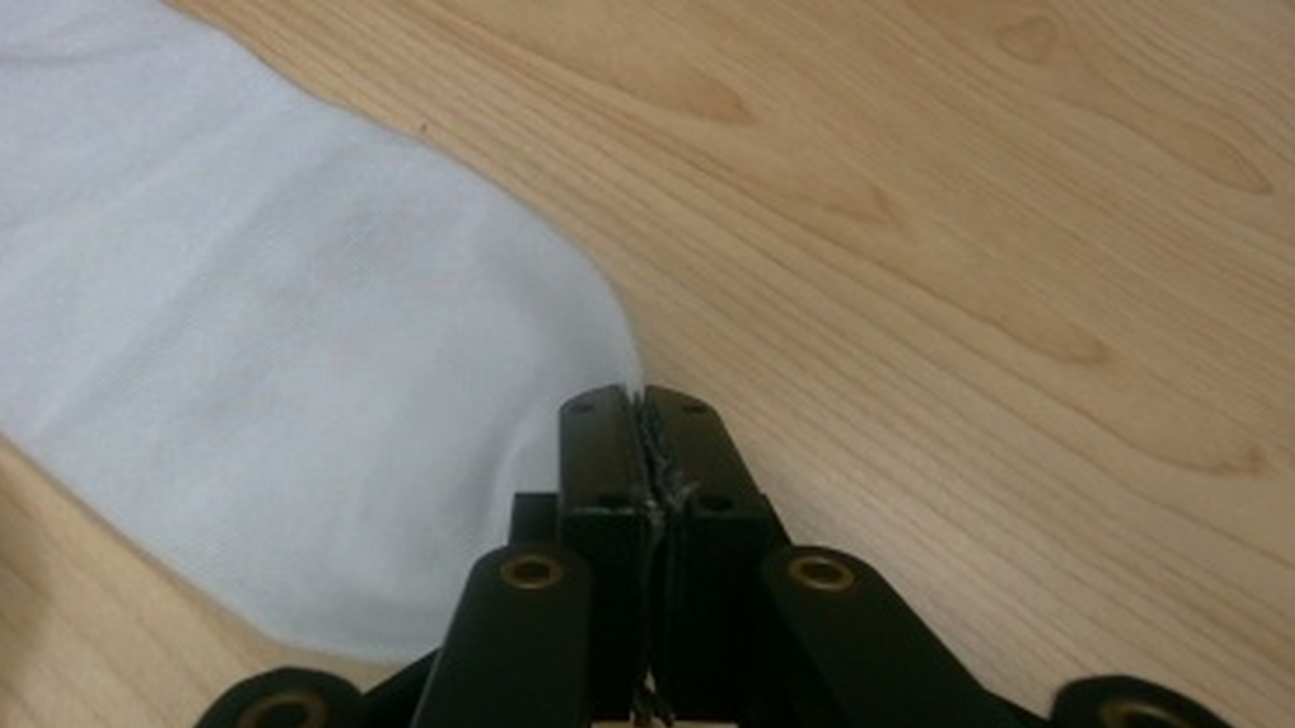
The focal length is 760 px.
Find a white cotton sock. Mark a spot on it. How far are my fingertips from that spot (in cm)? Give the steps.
Where the fingertips would meet: pixel (615, 463), depth: about 11.2 cm
White cotton sock: pixel (253, 316), depth: about 12.3 cm
Forward = object depth - fingertip depth = 12.3 - 11.2 = 1.1 cm
Right of the fingertips: about -5.8 cm
Down from the fingertips: about -2.3 cm
Total distance = sqrt(forward^2 + right^2 + down^2) = sqrt(1.1^2 + (-5.8)^2 + (-2.3)^2) = 6.3 cm
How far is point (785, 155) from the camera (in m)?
0.153
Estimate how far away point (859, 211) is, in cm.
15.1
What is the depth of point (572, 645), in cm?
6.2
